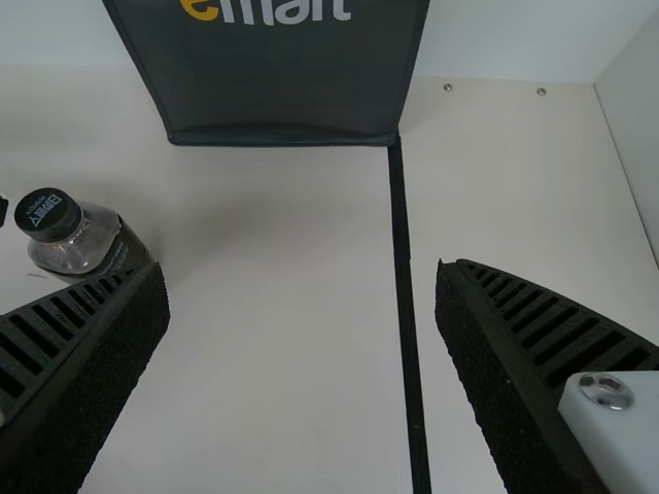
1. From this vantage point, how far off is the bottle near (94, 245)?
about 32.5 centimetres
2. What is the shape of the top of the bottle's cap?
It is round.
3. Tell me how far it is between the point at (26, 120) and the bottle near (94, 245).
about 33.6 centimetres
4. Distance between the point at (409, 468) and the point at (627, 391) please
about 37.1 centimetres
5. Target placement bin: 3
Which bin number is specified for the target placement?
The specified target placement bin is number 3.
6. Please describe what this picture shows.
The picture shows a pale work surface viewed between two dark gripper fingers, with a dark-capped bottle at the left and a dark container bearing printed lettering at the top.
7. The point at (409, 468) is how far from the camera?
about 38.0 centimetres
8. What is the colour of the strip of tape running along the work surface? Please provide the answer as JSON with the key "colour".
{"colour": "black"}
